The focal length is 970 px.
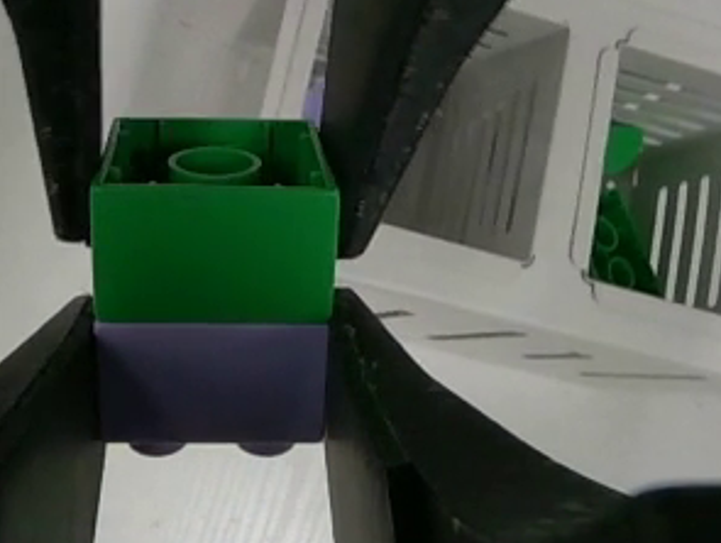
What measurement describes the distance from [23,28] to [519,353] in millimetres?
272

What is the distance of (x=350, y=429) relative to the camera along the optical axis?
107 mm

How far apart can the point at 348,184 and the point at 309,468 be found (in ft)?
0.89

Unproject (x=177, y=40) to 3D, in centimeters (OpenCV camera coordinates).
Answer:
(-7.6, -9.6, 38.9)

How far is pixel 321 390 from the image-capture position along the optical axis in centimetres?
13.7

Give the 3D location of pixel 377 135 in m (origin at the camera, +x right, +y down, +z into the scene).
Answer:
(0.002, -0.018, 0.125)

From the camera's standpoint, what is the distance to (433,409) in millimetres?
98

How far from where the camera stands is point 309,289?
0.427 ft

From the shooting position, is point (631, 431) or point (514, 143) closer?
point (514, 143)

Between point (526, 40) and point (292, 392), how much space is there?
0.669 ft

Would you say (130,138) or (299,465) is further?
(299,465)

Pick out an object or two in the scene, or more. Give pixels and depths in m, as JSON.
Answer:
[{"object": "white box", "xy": [516, 309], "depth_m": 0.281}, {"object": "purple brick", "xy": [208, 375], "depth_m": 0.133}]

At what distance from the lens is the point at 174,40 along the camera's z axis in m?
0.39

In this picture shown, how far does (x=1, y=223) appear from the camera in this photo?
1.184 feet

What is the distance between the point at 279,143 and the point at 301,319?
32 millimetres

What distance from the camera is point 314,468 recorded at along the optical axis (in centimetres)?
38.9

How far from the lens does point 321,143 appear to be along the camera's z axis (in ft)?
0.48

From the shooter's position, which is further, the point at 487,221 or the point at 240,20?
the point at 240,20
